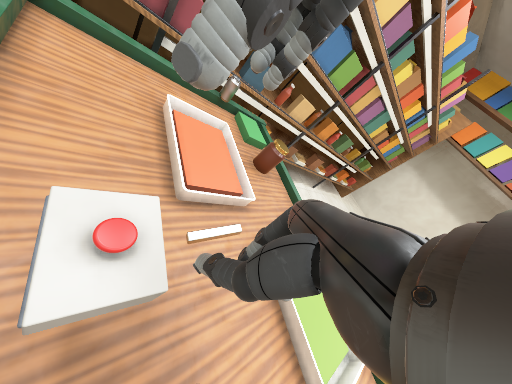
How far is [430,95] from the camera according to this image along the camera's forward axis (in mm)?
2345

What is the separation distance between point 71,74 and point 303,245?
739mm

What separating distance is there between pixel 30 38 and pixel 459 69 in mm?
3463

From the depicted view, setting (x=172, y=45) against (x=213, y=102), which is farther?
(x=172, y=45)

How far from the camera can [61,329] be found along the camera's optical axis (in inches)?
10.20

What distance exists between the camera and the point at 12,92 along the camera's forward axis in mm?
377

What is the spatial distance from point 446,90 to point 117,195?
3.627 meters

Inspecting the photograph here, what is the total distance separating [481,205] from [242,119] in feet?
19.260

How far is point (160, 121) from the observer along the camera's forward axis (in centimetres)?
62.7

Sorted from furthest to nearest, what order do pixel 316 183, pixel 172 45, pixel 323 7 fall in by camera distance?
pixel 316 183 → pixel 172 45 → pixel 323 7

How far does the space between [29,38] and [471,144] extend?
5823 millimetres

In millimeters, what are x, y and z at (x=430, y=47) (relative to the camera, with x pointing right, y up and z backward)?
(1608, 1332, -1711)

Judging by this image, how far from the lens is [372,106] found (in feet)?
7.190

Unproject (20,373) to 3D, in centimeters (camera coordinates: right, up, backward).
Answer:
(-28.2, -21.7, -22.2)

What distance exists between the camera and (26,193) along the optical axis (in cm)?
31.0

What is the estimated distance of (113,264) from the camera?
0.590ft

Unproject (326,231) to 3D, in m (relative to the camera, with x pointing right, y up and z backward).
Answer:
(0.028, -0.016, -0.074)

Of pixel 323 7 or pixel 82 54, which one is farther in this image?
pixel 82 54

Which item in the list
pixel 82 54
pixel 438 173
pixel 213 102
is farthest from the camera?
pixel 438 173

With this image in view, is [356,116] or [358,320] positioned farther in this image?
[356,116]

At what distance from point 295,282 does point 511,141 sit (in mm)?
6623

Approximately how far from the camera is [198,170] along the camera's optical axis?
0.574 metres

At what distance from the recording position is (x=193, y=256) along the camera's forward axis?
1.464ft
